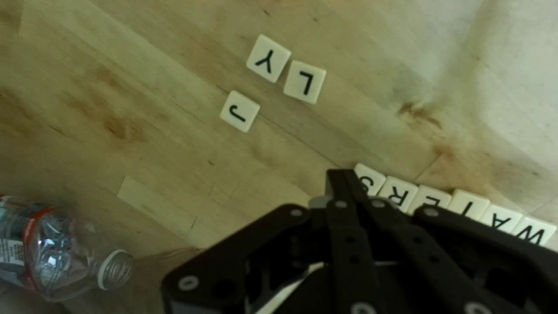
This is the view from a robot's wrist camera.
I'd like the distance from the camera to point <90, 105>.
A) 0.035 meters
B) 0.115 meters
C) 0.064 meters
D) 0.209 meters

D) 0.209 meters

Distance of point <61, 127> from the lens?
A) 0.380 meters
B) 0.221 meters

B) 0.221 meters

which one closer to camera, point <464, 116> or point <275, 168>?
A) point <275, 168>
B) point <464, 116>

B) point <464, 116>

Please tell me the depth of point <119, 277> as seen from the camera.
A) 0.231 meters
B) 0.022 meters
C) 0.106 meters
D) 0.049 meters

A) 0.231 meters

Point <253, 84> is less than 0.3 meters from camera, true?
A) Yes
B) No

A) Yes

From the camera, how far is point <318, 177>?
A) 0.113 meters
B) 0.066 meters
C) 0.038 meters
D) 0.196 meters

D) 0.196 meters

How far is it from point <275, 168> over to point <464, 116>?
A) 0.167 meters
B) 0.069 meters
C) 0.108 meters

C) 0.108 meters

